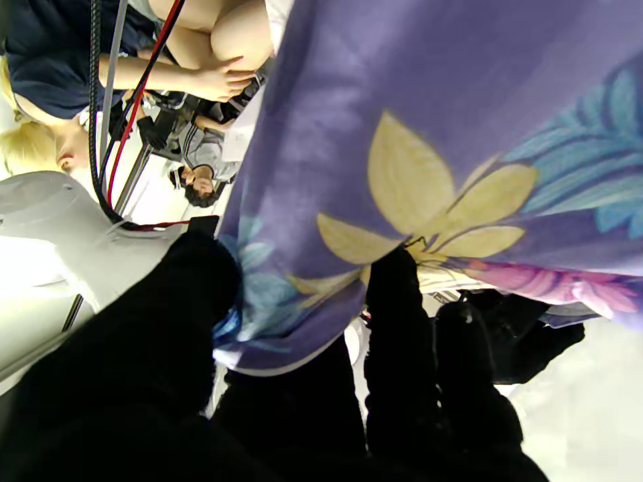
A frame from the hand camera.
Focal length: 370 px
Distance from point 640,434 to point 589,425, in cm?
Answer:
9.4
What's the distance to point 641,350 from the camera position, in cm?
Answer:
62.0
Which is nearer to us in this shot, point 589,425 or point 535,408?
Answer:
point 589,425
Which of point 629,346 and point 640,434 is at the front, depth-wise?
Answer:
point 640,434
